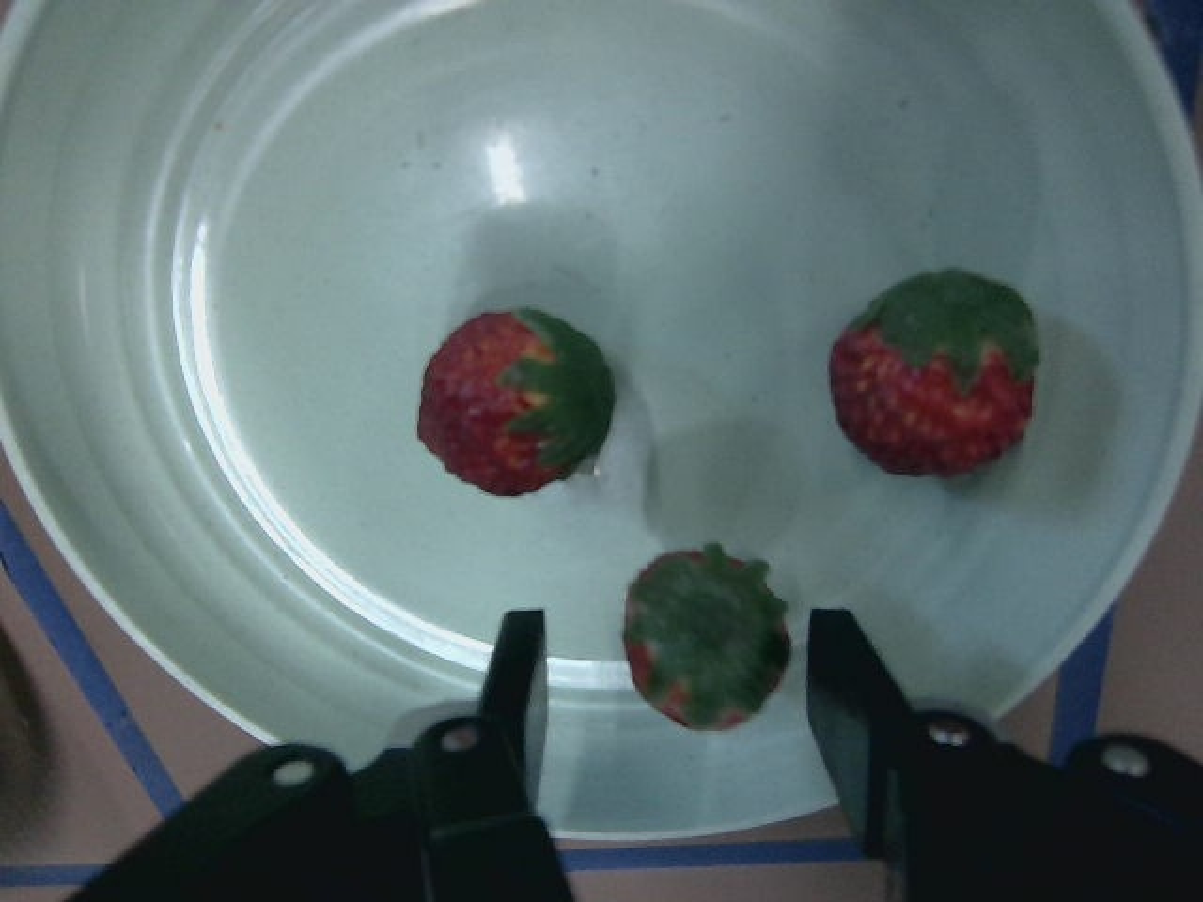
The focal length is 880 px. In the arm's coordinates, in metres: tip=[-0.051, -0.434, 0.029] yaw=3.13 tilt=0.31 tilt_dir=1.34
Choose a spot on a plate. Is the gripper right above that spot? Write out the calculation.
Plate: pixel (260, 198)
Where the gripper would land: (679, 661)
Gap right in the picture: about -0.070 m
Gap up in the picture: about 0.078 m
Picture right, in the arm's axes = (cos(yaw), sin(yaw)) = (cos(3.13), sin(3.13)) = (-1.000, 0.012)
Picture up, in the arm's axes = (-sin(yaw), cos(yaw)) = (-0.012, -1.000)
Move = gap right * picture right + gap up * picture up = -0.070 * (-1.000, 0.012) + 0.078 * (-0.012, -1.000) = (0.069, -0.079) m
Goal = tip + move = (-0.051, -0.434) + (0.069, -0.079) = (0.018, -0.513) m
Length of the move = sqrt(0.069^2 + (-0.079)^2) = 0.105 m
Lined up (within 0.02 m)? 0.105 >= 0.02, so no
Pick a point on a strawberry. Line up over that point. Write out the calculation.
Strawberry: pixel (933, 367)
Where the gripper would land: (679, 661)
Gap right in the picture: about 0.036 m
Gap up in the picture: about 0.057 m
Picture right, in the arm's axes = (cos(yaw), sin(yaw)) = (cos(3.13), sin(3.13)) = (-1.000, 0.012)
Picture up, in the arm's axes = (-sin(yaw), cos(yaw)) = (-0.012, -1.000)
Move = gap right * picture right + gap up * picture up = 0.036 * (-1.000, 0.012) + 0.057 * (-0.012, -1.000) = (-0.037, -0.057) m
Goal = tip + move = (-0.051, -0.434) + (-0.037, -0.057) = (-0.088, -0.491) m
Length of the move = sqrt((-0.037)^2 + (-0.057)^2) = 0.068 m
Lined up to begin with (within 0.02 m)? 0.068 >= 0.02, so no
